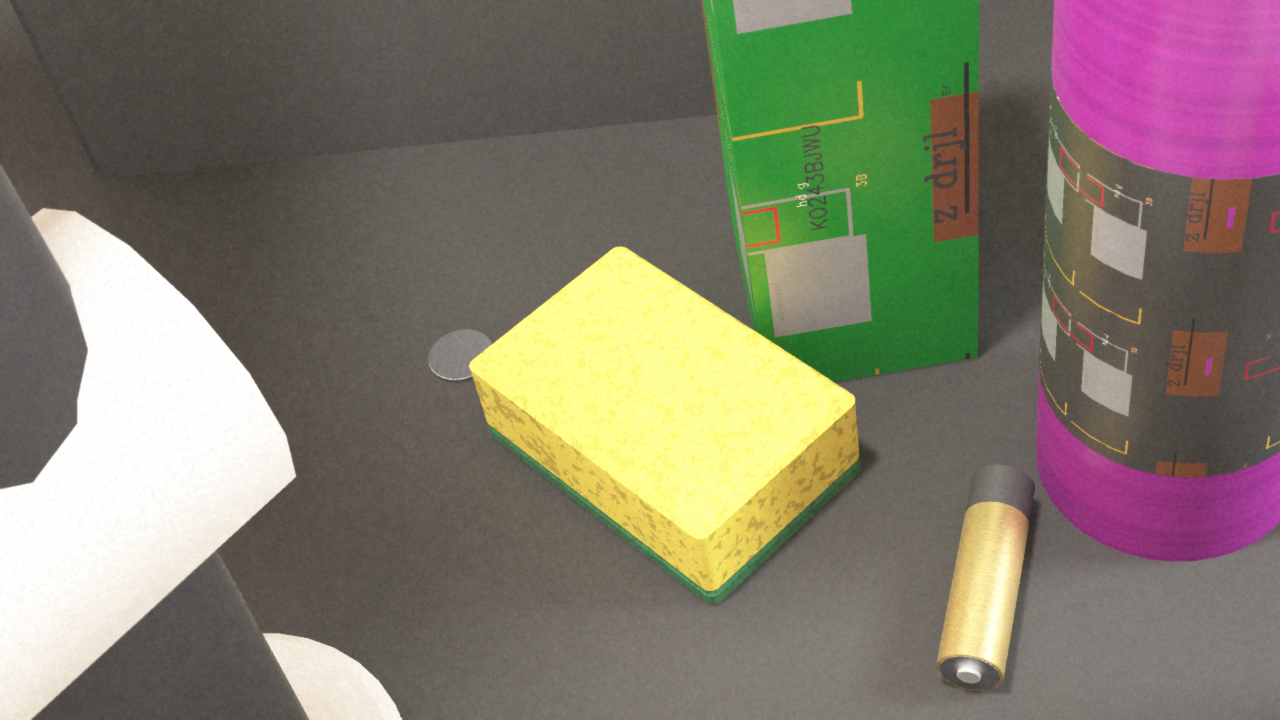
How far is the battery at (986,578) located from the sponge at (669,421), in centimetres? Tell me briefly.
Answer:
roughly 10.1 centimetres
Does the sponge at (669,421) lie beyond 80 centimetres of the camera?
Answer:
No
Is it the case that the battery at (986,578) is closer to the camera than the point at (1199,234)?
Answer:
No
distance camera the coin at (457,354)
In centimetres, please. Answer in a sentence.
Answer:
I'd estimate 60.4 centimetres.
